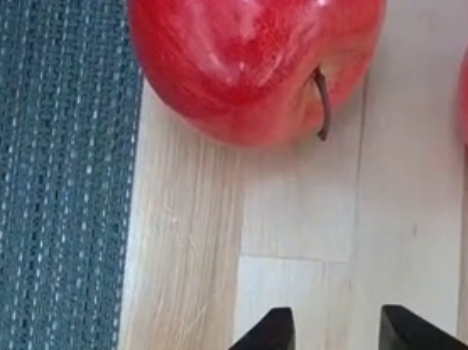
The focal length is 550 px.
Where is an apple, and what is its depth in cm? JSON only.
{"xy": [255, 0], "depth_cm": 15.1}
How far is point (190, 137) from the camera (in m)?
0.211
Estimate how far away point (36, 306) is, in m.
0.199
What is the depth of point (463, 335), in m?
0.217
